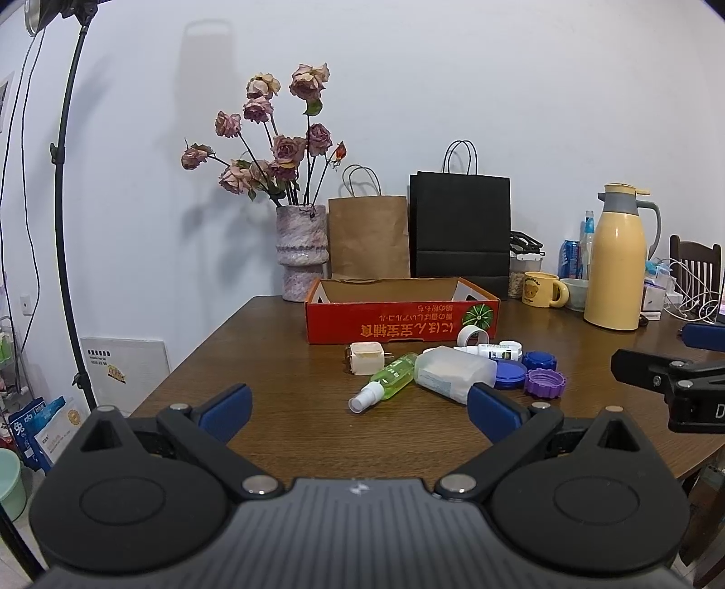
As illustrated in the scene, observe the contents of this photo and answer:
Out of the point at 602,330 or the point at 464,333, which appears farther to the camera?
the point at 602,330

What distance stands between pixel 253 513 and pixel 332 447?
0.26 metres

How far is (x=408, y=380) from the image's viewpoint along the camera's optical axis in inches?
15.81

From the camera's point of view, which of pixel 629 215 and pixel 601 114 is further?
pixel 601 114

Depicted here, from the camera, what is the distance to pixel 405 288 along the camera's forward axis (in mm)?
765

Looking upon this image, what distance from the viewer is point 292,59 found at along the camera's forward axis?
0.78m

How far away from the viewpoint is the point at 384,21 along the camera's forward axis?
0.76 m

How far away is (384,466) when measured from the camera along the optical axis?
0.27 metres

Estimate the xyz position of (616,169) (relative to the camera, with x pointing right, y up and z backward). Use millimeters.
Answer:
(898, 467, -870)

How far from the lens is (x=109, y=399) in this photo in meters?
1.01

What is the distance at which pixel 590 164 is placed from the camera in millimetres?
869

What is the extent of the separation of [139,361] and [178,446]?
1.17 m

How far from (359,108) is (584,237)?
0.79m

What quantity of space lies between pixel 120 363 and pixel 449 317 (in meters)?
1.12

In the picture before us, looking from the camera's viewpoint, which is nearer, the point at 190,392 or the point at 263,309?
the point at 190,392

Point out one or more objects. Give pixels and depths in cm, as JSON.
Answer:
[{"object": "red cardboard box", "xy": [403, 317], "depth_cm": 54.5}, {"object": "brown table", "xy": [281, 408], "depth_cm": 36.3}, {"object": "green spray bottle", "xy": [390, 378], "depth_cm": 37.6}]

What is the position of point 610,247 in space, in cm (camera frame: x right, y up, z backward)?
(51.7, 11.2, -55.5)

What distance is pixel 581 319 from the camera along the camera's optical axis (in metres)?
0.66
